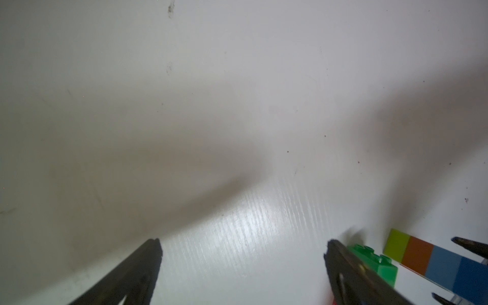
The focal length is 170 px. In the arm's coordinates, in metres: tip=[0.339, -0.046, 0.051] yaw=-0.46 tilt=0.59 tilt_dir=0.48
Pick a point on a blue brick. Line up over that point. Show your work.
Blue brick: at (444, 261)
Spot straight below the gripper: (225, 221)
Offset right in the image ≈ 0.208 m
Offset up in the image ≈ -0.050 m
Image right, in the arm's axes = (cos(yaw), sin(yaw)) = (cos(-0.46), sin(-0.46)) = (0.896, -0.444)
Image up, in the arm's axes = (-sin(yaw), cos(yaw)) = (0.444, 0.896)
Move = offset right · image right + offset up · image up = 0.208 · (0.896, -0.444) + (-0.050) · (0.444, 0.896) = (0.164, -0.137) m
Goal = tip + move = (0.339, -0.046) + (0.164, -0.137) = (0.503, -0.183) m
Length of the move = √(0.164² + (-0.137)²) = 0.214 m
Already lined up (within 0.02 m)? 0.214 ≥ 0.02, so no
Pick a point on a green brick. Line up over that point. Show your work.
Green brick: at (397, 242)
Spot straight below the gripper: (225, 221)
Offset right in the image ≈ 0.205 m
Offset up in the image ≈ -0.049 m
Image right, in the arm's axes = (cos(yaw), sin(yaw)) = (cos(-0.46), sin(-0.46)) = (0.896, -0.444)
Image up, in the arm's axes = (-sin(yaw), cos(yaw)) = (0.444, 0.896)
Move = offset right · image right + offset up · image up = 0.205 · (0.896, -0.444) + (-0.049) · (0.444, 0.896) = (0.162, -0.135) m
Goal = tip + move = (0.339, -0.046) + (0.162, -0.135) = (0.501, -0.181) m
Length of the move = √(0.162² + (-0.135)²) = 0.211 m
Already lined up (within 0.02 m)? 0.211 ≥ 0.02, so no
